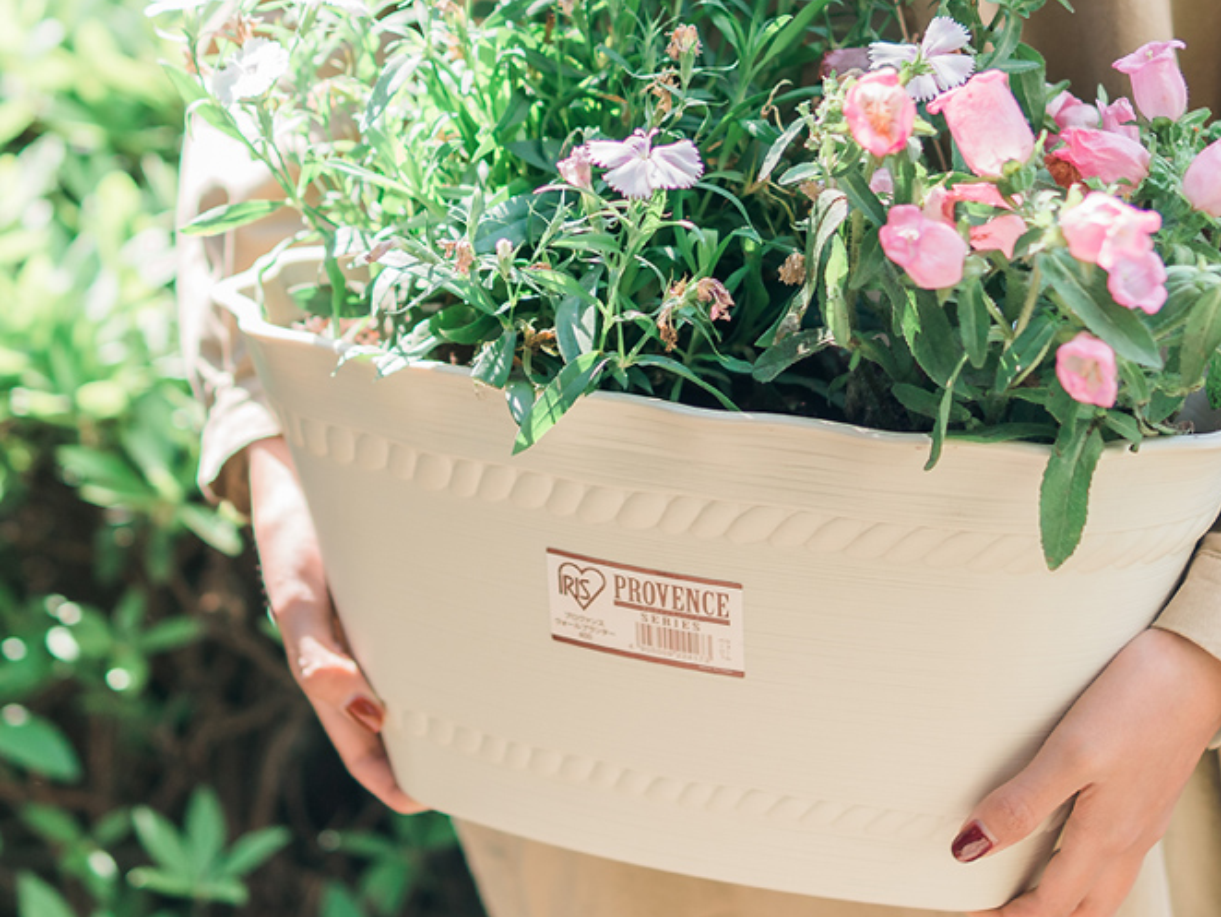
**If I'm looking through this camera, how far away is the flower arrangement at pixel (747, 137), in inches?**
It's about 29.3 inches away.

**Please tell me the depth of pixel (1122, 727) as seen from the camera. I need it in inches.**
That's 28.5 inches.

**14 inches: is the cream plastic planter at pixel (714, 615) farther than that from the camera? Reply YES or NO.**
YES

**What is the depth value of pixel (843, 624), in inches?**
27.9 inches.

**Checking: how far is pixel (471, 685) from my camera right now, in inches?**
I'd say 31.2 inches.

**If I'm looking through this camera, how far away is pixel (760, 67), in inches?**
Depth: 29.3 inches.

